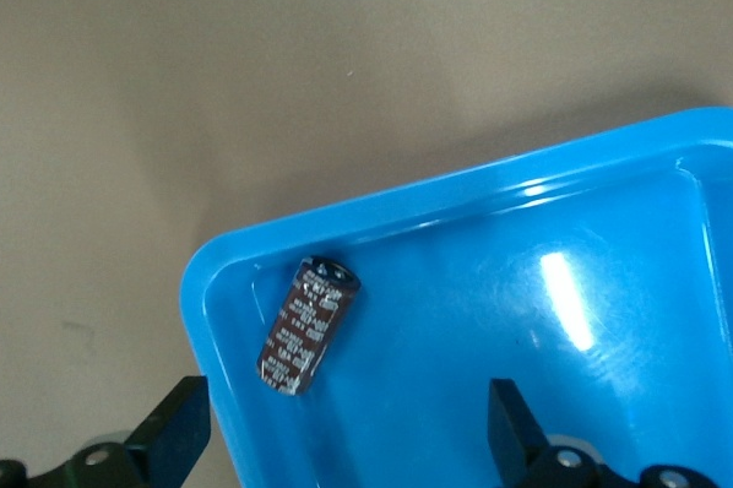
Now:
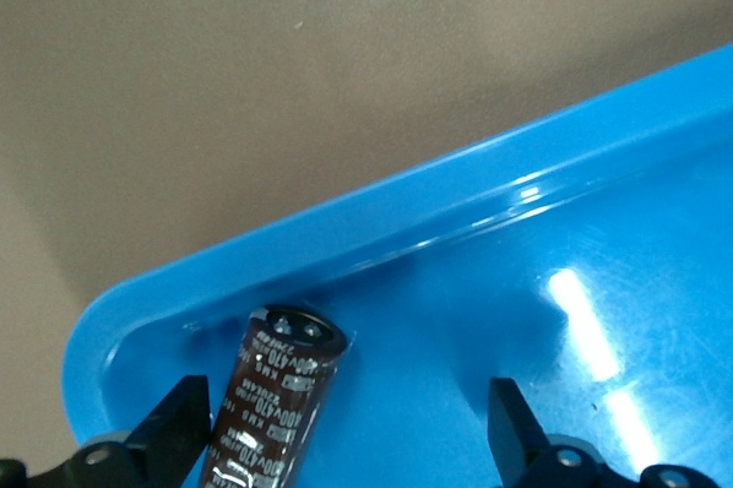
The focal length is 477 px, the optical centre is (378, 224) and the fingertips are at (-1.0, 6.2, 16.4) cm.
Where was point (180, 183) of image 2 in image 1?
[258, 171]
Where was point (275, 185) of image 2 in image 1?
[323, 178]
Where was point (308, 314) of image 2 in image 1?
[337, 264]
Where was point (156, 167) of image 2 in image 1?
[242, 158]
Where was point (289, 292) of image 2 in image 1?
[328, 249]
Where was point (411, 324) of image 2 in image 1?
[404, 276]
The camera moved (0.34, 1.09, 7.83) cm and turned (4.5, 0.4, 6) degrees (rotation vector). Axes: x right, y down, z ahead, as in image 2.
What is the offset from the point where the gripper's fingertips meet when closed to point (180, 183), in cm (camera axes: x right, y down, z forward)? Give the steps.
In image 1: (258, 171)
Lens distortion: small
Without the rotation = (258, 171) rotated by (-4.5, -0.4, -6) degrees = (252, 221)
Shift in x = 252 - 180 = 72 px
Pixels from centre = 252 - 378 = -126 px
Depth = (focal length * move right - pixels from centre * move ahead) / shift = (477 * 0.34 - (-126) * 7.83) / 72 = (162.18 - (-986.58)) / 72 = 1148.76 / 72 = 16.0 cm
Right of the camera = (x - centre x) * depth / focal length = (180 - 378) * 16.0 / 477 = -6.6 cm
Down from the camera = (y - centre y) * depth / focal length = (183 - 224) * 16.0 / 477 = -1.4 cm
From the fingertips = (right, down, depth) - fingertips = (-6.6, -1.4, 16.0) - (-1.0, 6.2, 16.4) = (-5.6, -7.6, -0.4) cm
Between the fingers? no
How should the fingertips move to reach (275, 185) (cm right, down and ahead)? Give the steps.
In image 1: (323, 178)
Lens distortion: small
Without the rotation = (323, 178) rotated by (-4.5, -0.4, -6) degrees = (317, 222)
Shift in x = 317 - 275 = 42 px
Pixels from centre = 317 - 378 = -61 px
Depth = (focal length * move right - pixels from centre * move ahead) / shift = (477 * 0.34 - (-61) * 7.83) / 42 = (162.18 - (-477.63)) / 42 = 639.81 / 42 = 15.2 cm
Right of the camera = (x - centre x) * depth / focal length = (275 - 378) * 15.2 / 477 = -3.3 cm
Down from the camera = (y - centre y) * depth / focal length = (185 - 224) * 15.2 / 477 = -1.2 cm
From the fingertips = (right, down, depth) - fingertips = (-3.3, -1.2, 15.2) - (-1.0, 6.2, 16.4) = (-2.3, -7.4, -1.2) cm
Between the fingers? no
